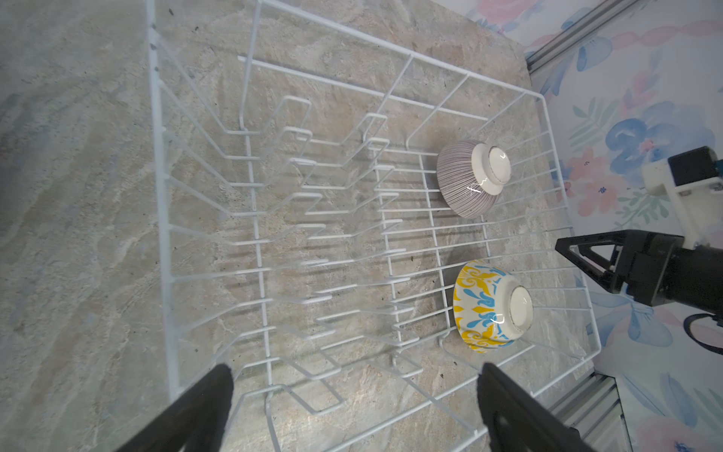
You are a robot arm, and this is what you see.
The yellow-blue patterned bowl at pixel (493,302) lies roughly 27.8 centimetres from the fingertips.
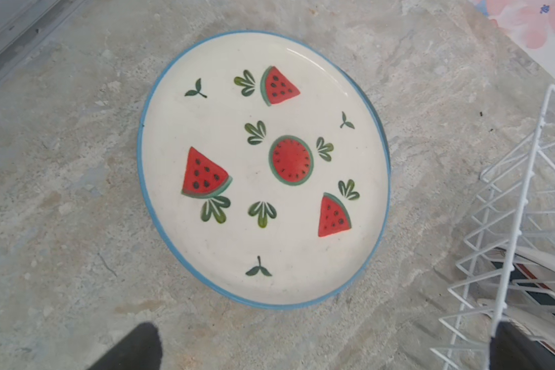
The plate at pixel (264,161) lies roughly 18.6 centimetres from the fingertips.
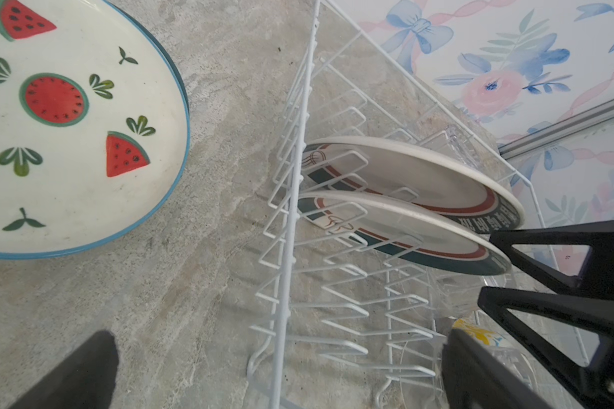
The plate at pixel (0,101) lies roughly 22.5 centimetres from the fingertips.
